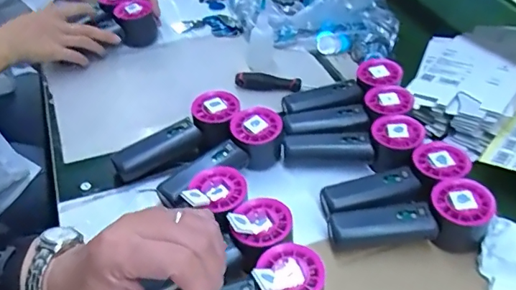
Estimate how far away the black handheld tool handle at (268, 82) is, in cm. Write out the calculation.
Opposite edges: (234, 80), (301, 82)
Physical size ~ 9.3 cm
Size in the image = sqrt((301 - 234)**2 + (82 - 80)**2) = 67 px
Focal length ~ 500 px
Distance = focal length * physical size / size in the image = 500 * 9.3 / 67 = 69.4 cm
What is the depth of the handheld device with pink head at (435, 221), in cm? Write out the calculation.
Opposite edges: (331, 214), (494, 214)
Physical size ~ 16.4 cm
Size in the image = 494 - 331 = 163 px
Distance = focal length * physical size / size in the image = 500 * 16.4 / 163 = 50.3 cm
